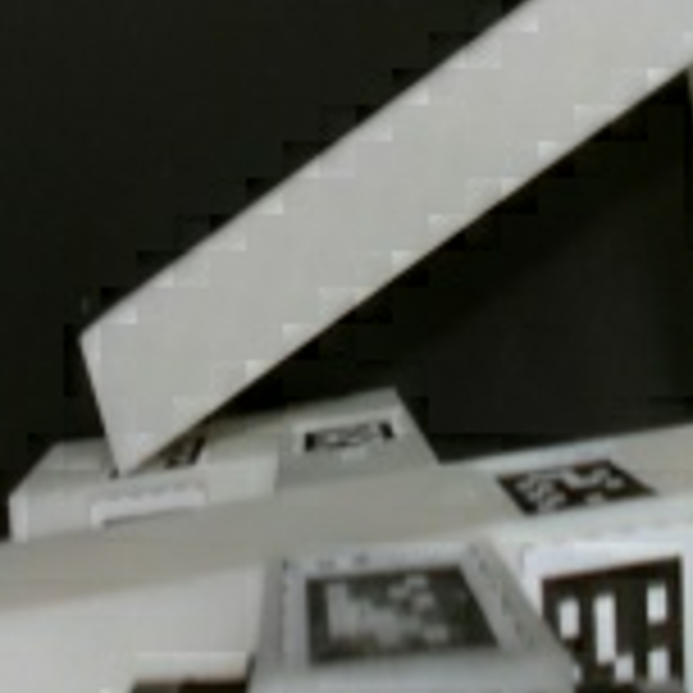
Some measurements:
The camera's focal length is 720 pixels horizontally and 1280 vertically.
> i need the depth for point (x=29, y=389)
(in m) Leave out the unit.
0.196
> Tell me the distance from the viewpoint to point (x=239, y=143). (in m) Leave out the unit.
0.189
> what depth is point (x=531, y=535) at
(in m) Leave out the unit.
0.094
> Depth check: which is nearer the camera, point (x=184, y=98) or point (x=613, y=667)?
point (x=613, y=667)
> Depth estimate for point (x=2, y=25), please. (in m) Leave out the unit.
0.186
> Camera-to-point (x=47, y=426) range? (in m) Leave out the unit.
0.197
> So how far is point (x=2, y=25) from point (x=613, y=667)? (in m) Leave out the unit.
0.168
